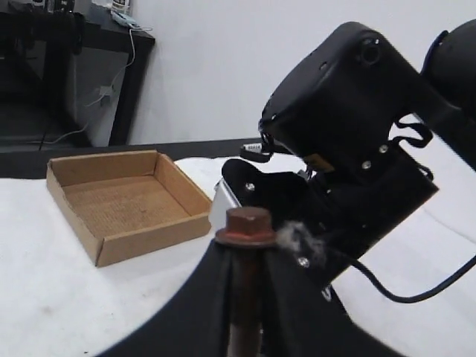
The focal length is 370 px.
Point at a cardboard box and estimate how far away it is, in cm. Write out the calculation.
Position in the image: (127, 201)
Endpoints: (65, 217), (189, 178)
Size in the image = sqrt((189 - 65)**2 + (217 - 178)**2) = 130 px
Actual size ~ 16.6 cm
Distance = focal length * actual size / size in the image = 370 * 16.6 / 130 = 47.2 cm
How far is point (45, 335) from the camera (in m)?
0.303
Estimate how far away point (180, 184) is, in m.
0.522
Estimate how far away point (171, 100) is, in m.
1.382
